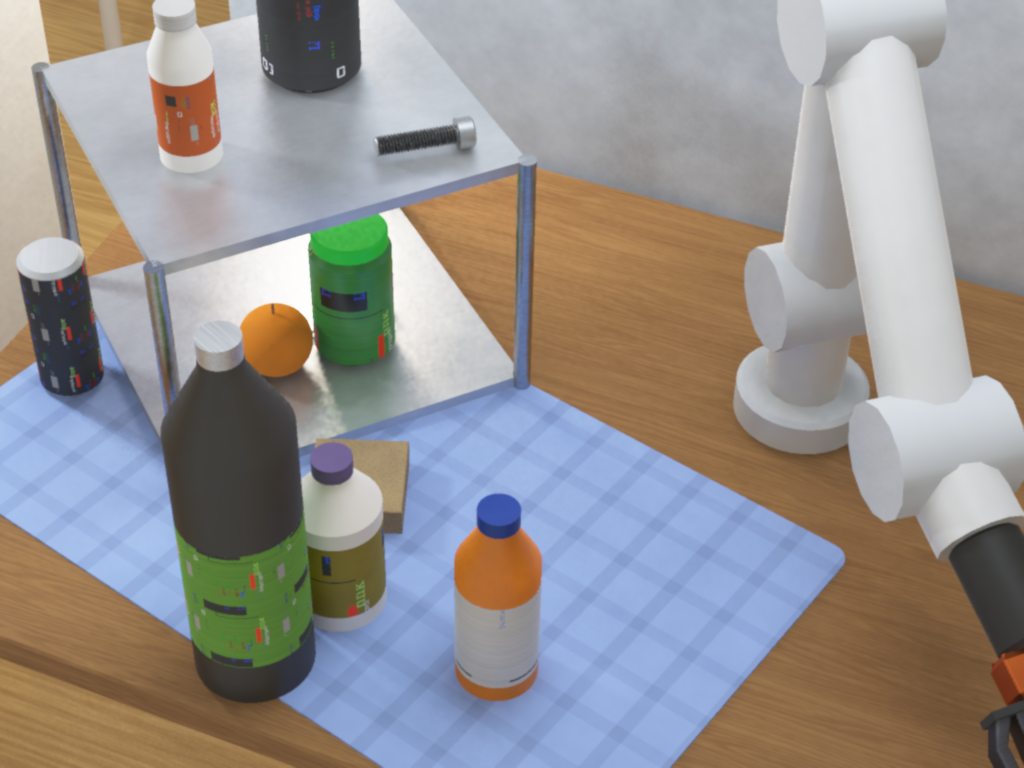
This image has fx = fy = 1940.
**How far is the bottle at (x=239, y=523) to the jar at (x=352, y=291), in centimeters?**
36 centimeters

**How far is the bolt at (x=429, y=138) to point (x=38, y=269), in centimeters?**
33 centimeters

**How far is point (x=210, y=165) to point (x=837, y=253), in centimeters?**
48 centimeters

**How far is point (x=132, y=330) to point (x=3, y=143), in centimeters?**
45 centimeters

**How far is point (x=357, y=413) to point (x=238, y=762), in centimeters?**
67 centimeters

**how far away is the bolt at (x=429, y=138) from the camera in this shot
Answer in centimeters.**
147 centimeters

